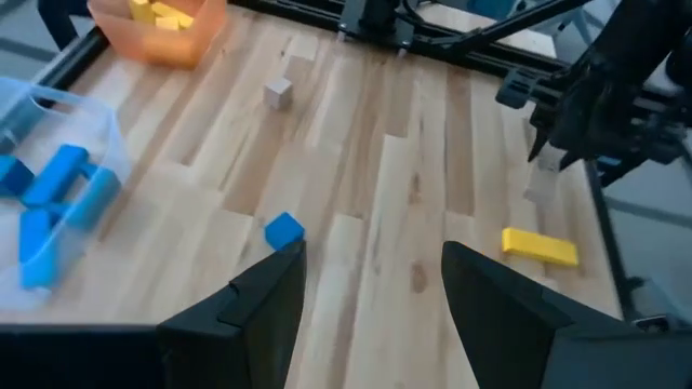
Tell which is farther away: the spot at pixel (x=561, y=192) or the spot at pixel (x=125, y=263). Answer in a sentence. Out of the spot at pixel (x=561, y=192) and the spot at pixel (x=125, y=263), the one further from the camera is the spot at pixel (x=561, y=192).
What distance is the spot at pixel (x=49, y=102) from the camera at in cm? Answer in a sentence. From where the picture was taken, the spot at pixel (x=49, y=102) is about 41.5 cm away.
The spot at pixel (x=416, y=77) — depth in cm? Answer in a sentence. The spot at pixel (x=416, y=77) appears at a camera distance of 58.0 cm.
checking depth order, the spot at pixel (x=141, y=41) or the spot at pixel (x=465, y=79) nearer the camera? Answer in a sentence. Of the spot at pixel (x=141, y=41) and the spot at pixel (x=465, y=79), the one in front from the camera's view is the spot at pixel (x=141, y=41).
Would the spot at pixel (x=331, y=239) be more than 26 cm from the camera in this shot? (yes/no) yes
